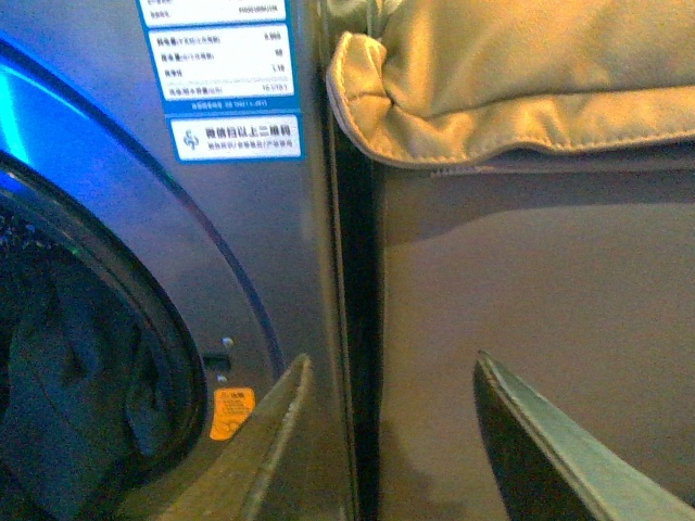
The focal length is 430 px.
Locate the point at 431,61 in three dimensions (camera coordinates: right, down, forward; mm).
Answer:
(39, -97, 203)

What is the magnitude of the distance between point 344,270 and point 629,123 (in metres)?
0.170

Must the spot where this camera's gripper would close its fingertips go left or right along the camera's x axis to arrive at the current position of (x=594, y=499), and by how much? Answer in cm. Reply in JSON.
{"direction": "right", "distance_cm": 2.6}

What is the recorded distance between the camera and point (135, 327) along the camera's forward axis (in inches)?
13.30

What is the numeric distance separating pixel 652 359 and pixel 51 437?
0.485 metres

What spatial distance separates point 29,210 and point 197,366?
0.151 meters

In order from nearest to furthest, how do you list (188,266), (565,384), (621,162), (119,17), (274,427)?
(274,427) → (119,17) → (621,162) → (188,266) → (565,384)

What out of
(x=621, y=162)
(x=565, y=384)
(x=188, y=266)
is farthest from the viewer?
(x=565, y=384)

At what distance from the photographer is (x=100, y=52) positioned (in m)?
0.196

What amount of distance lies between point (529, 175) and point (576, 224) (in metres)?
0.043

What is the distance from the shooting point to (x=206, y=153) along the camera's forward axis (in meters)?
0.220

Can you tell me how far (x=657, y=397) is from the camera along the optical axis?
320mm

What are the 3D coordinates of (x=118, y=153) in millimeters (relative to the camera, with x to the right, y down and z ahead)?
(-121, -59, 226)

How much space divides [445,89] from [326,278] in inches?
4.89

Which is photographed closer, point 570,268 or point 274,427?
point 274,427

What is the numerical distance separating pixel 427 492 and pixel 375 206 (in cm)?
30.5

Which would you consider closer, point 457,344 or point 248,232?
point 248,232

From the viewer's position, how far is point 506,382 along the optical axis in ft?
0.279

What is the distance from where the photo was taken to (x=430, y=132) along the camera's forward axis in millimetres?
193

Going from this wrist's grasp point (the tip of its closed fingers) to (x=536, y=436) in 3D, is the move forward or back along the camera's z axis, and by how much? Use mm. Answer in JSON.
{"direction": "back", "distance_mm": 28}

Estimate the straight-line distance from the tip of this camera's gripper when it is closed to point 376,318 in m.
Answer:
0.224

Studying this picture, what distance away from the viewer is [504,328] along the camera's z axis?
0.296m

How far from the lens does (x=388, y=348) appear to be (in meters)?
0.326

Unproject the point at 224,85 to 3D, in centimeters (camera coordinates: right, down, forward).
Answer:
(-5.8, -8.4, 20.1)

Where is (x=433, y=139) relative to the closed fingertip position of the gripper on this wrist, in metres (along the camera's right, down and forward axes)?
(0.030, -0.079, 0.092)

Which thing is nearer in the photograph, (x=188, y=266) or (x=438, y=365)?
(x=188, y=266)

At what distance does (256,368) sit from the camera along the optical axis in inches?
12.41
